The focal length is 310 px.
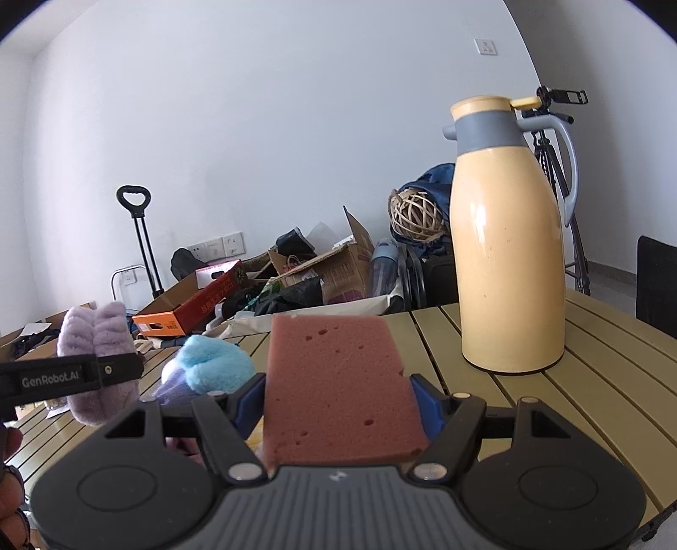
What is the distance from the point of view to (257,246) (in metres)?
1.203

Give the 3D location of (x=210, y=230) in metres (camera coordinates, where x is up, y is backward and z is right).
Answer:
(0.312, -1.201, -0.538)

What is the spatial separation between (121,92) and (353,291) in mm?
1573

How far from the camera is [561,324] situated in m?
0.304

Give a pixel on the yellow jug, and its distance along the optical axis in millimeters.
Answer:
(508, 237), 282 millimeters

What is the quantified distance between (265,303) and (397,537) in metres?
0.700

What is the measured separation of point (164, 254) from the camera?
48.72 inches

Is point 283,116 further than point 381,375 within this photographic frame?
Yes

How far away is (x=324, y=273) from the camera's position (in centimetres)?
78.1

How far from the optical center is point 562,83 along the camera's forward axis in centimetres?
131.0

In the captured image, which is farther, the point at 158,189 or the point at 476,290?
the point at 158,189

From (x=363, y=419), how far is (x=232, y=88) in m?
1.410

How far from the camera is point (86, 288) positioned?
129.9 cm

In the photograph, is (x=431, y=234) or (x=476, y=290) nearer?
(x=476, y=290)

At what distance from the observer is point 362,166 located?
109.8cm

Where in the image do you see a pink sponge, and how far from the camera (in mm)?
(339, 381), 128 mm

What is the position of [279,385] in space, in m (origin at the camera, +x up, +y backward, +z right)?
(-0.032, -0.124, -0.025)

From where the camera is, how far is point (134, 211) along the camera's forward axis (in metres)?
0.933

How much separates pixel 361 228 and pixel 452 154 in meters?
0.517
